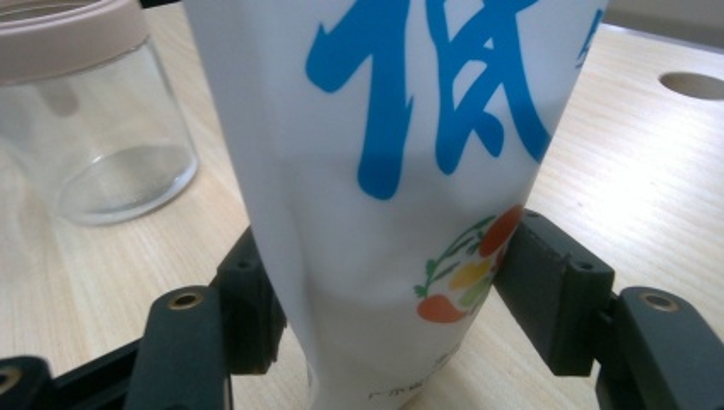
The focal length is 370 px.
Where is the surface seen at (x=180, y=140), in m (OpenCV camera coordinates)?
(-0.096, -0.034, 0.197)

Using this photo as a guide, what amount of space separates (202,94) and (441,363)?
0.937 feet

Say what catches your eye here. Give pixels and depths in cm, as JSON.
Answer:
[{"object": "jug", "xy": [93, 111], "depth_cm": 15.4}]

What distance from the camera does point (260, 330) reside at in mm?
72

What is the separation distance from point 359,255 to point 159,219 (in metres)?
0.17

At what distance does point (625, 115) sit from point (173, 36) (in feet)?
1.43

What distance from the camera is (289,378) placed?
12.6 cm

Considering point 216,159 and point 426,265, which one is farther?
point 216,159

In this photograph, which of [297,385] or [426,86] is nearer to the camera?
[426,86]

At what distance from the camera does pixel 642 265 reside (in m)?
0.15

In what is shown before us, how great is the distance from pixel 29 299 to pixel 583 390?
214 millimetres

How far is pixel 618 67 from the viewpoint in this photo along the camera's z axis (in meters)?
0.30

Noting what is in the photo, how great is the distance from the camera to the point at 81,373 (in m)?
0.06

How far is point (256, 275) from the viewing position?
0.226ft

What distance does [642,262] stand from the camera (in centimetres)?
15.4

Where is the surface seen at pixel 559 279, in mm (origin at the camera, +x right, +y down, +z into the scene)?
(38, 14, 71)

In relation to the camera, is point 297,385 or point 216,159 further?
point 216,159

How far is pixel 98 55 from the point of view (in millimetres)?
144
